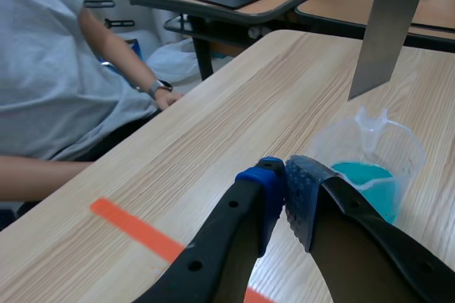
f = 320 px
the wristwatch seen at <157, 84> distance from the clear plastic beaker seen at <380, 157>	68.5 cm
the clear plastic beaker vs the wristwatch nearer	the clear plastic beaker
